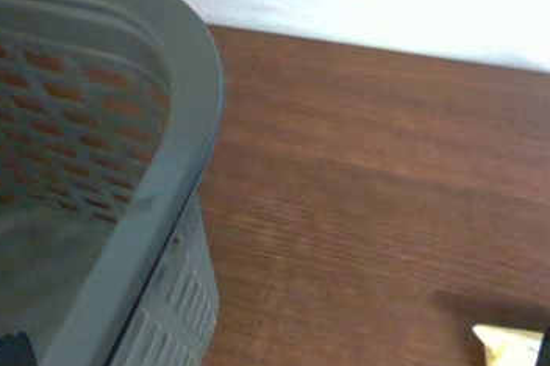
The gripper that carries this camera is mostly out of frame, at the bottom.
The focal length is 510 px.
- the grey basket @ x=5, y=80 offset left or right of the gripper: left 16 cm
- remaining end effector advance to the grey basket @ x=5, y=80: 21 cm
